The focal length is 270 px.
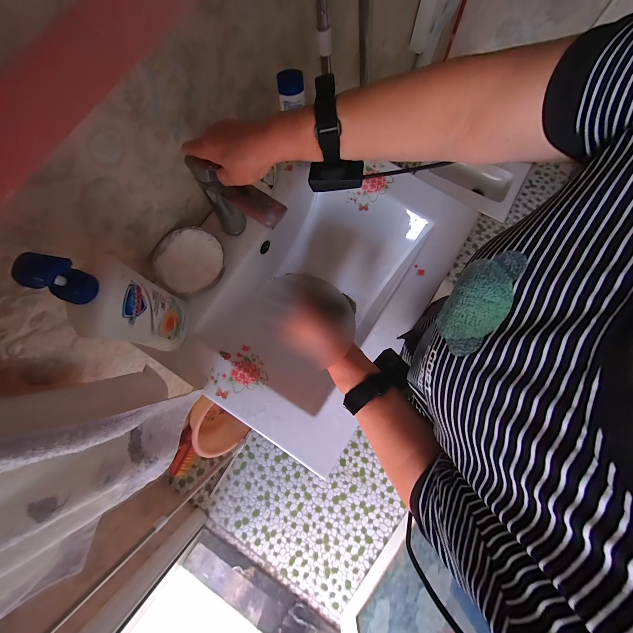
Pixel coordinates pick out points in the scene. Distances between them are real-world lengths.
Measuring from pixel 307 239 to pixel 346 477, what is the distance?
1.06 metres

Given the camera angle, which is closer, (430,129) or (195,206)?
(430,129)

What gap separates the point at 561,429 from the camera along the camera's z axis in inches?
5.68

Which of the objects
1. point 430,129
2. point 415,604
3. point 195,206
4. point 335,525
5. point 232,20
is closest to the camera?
point 430,129

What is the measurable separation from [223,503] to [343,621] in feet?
2.12

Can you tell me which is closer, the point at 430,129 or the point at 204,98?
the point at 430,129

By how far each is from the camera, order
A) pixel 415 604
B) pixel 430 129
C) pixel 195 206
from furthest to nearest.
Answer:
pixel 415 604 > pixel 195 206 > pixel 430 129

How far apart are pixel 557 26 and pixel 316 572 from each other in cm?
304.6

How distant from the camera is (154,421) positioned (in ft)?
1.36

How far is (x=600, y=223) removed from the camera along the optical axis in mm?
167

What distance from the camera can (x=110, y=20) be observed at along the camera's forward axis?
0.27 m

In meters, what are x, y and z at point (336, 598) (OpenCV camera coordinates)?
(0.079, 1.140, 1.082)

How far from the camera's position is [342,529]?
1.14m

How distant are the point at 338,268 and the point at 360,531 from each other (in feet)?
3.75

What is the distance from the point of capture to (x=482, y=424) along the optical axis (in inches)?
7.35

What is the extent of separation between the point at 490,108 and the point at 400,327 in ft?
1.05

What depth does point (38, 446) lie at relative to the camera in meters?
0.20

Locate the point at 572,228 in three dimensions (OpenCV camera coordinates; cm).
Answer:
(17.1, -5.9, 17.9)

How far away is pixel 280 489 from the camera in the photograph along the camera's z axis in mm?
1186

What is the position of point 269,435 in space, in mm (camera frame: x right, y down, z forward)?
(-81, 203, 458)

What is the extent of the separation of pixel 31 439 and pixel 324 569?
1.35 m

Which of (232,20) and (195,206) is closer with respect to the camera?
(232,20)

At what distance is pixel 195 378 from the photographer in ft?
1.58
